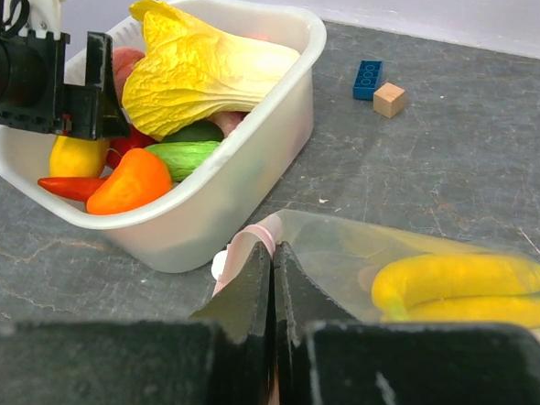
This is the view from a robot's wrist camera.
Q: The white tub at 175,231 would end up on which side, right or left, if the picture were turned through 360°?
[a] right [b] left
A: b
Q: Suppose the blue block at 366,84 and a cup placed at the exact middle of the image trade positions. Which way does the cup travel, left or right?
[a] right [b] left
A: a
